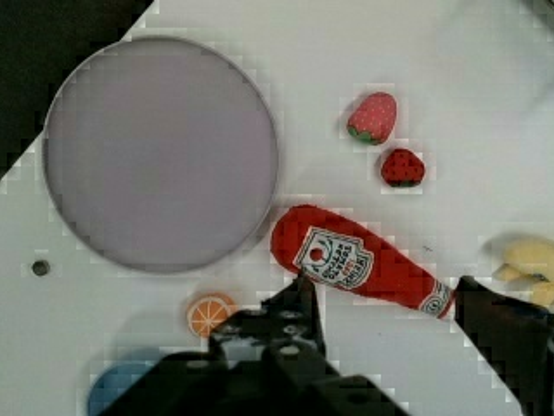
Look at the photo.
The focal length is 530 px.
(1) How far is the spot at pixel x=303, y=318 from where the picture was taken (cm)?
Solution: Looks like 13.0 cm.
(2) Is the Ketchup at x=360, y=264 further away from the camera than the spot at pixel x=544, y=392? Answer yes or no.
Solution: yes
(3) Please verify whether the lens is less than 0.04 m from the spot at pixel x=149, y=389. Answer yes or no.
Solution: no
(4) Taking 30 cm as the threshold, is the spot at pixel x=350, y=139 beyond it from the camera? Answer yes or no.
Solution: yes
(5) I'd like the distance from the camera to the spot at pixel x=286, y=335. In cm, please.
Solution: 12.1 cm from the camera.
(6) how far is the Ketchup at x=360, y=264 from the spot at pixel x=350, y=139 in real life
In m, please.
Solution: About 0.138 m apart.
